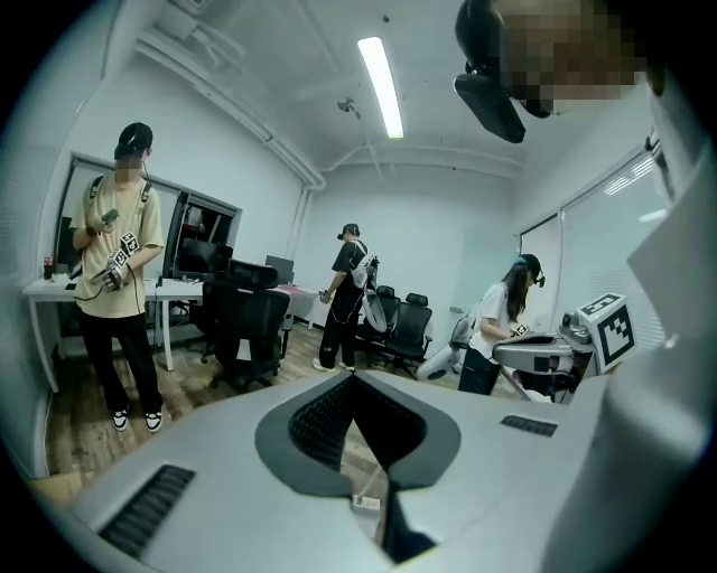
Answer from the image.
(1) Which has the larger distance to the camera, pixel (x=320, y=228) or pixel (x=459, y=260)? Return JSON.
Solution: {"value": "pixel (x=320, y=228)"}
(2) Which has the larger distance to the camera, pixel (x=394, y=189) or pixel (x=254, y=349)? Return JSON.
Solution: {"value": "pixel (x=394, y=189)"}
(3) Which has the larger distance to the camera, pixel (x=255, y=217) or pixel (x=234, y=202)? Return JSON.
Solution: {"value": "pixel (x=255, y=217)"}
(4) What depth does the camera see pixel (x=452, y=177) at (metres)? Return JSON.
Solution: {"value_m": 2.46}
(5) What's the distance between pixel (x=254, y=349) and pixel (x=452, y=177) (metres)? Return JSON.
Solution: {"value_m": 3.70}
